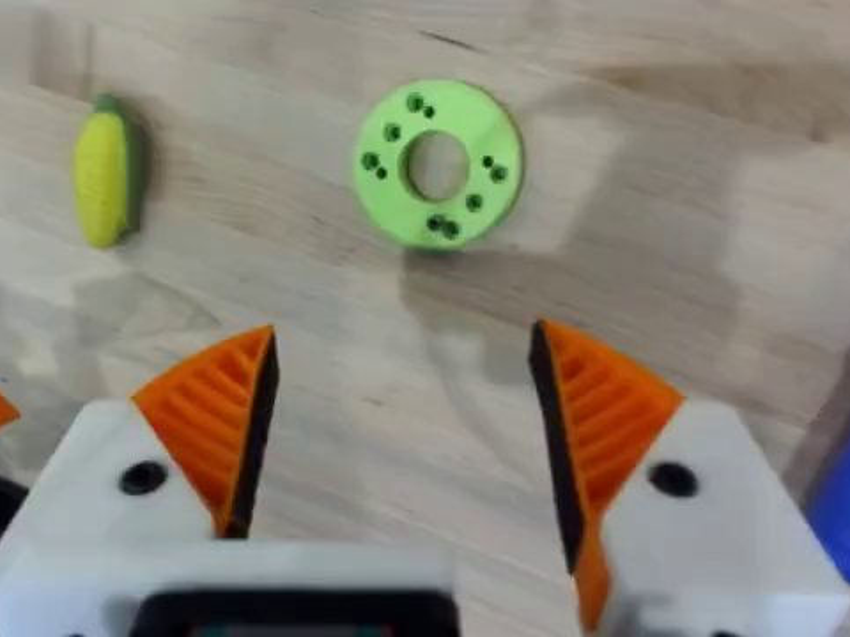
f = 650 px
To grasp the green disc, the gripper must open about 8.8cm.
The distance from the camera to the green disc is 33.3cm.
